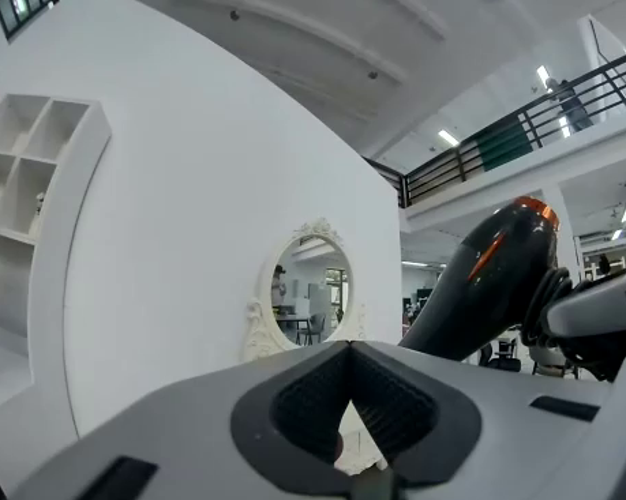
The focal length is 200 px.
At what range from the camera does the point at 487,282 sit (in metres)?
0.130

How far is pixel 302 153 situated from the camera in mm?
1203

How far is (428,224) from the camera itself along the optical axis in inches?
129.03

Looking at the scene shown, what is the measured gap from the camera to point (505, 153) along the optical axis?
2046 millimetres

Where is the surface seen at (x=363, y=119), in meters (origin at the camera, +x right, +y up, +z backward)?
(1.187, 3.366, -4.566)

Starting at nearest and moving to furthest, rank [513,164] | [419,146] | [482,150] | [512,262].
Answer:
[512,262]
[513,164]
[482,150]
[419,146]

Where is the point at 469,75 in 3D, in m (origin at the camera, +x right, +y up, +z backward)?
(2.724, 3.246, -2.324)

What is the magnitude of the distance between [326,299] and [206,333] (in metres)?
0.615

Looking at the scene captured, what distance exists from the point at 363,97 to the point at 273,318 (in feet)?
17.381

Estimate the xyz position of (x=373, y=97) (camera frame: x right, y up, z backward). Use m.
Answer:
(1.315, 3.703, -4.072)

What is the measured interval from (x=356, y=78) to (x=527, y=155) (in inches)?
152.52

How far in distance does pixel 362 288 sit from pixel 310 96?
493.0 centimetres

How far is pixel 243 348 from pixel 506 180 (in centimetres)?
339.0

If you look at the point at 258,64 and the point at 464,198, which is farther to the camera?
the point at 258,64

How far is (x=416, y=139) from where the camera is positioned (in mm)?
4467

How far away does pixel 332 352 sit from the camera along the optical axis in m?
0.096

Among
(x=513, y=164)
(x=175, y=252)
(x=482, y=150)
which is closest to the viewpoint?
(x=175, y=252)

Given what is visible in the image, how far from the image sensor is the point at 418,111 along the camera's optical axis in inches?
140.17

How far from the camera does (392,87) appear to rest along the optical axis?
3.724m

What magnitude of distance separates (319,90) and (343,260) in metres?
4.866

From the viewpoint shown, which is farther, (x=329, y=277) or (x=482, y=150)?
(x=482, y=150)

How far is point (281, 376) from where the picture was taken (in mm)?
73

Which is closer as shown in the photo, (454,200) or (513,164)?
(513,164)
